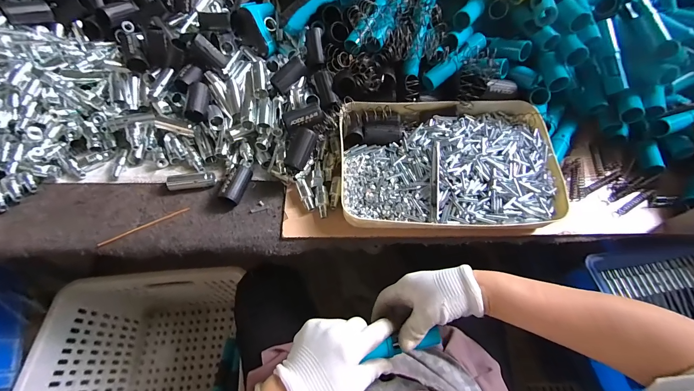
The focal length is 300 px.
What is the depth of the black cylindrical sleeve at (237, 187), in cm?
48.0
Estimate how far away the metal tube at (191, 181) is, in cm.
48.8
